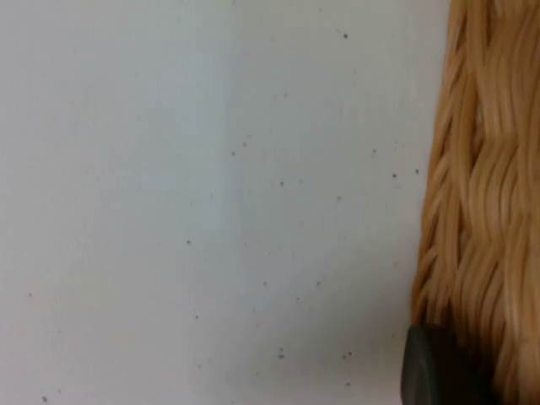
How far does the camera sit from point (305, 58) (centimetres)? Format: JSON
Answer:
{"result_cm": 11.1}
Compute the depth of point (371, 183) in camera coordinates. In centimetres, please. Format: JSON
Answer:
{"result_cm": 12.3}
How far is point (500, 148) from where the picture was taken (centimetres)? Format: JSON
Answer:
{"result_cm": 10.2}
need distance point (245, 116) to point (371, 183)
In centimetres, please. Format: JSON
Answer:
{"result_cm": 3.5}
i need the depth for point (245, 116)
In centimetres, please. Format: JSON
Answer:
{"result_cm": 11.1}
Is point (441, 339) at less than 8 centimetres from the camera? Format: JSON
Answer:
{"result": false}
